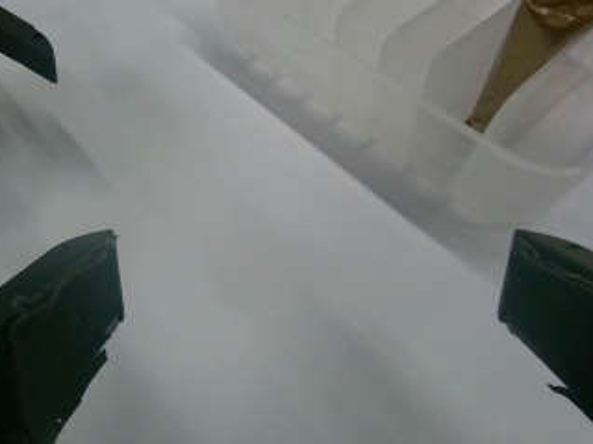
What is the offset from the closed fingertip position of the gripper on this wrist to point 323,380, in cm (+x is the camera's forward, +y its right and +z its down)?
(4.3, 0.7, 5.5)

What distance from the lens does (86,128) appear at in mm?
230

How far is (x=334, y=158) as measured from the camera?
210 mm

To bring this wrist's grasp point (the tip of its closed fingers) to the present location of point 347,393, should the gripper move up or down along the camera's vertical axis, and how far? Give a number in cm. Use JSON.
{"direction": "down", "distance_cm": 5.8}

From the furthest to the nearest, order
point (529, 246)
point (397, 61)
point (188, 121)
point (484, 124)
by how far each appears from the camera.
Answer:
1. point (188, 121)
2. point (484, 124)
3. point (397, 61)
4. point (529, 246)

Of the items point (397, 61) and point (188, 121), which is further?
point (188, 121)

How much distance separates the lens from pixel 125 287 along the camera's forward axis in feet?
0.59

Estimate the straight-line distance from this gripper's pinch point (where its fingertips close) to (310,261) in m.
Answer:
0.07

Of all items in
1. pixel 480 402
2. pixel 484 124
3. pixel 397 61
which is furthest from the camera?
pixel 484 124

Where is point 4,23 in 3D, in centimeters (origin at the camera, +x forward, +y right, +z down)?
(17.0, -12.9, -8.8)

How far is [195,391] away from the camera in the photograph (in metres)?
0.16

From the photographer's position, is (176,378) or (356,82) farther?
(356,82)

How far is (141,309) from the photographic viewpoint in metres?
0.17

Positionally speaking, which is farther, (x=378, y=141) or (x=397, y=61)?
(x=378, y=141)

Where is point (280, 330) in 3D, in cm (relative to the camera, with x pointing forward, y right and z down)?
(16.7, -0.7, 4.5)

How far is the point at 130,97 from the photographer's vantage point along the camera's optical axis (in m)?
0.24

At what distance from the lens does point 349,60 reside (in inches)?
6.89

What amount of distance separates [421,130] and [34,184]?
0.20m

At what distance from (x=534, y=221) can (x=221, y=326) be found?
0.15 m

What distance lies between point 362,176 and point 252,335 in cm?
9.4

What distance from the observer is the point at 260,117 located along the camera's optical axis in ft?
0.75

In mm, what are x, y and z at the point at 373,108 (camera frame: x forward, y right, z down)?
(188, 35, -53)

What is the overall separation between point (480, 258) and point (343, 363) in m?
0.08

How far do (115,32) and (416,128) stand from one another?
0.738 ft

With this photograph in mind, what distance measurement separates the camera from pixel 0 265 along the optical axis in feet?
0.61

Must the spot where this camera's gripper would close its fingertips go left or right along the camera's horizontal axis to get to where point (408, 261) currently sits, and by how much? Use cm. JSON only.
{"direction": "right", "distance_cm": 4.6}
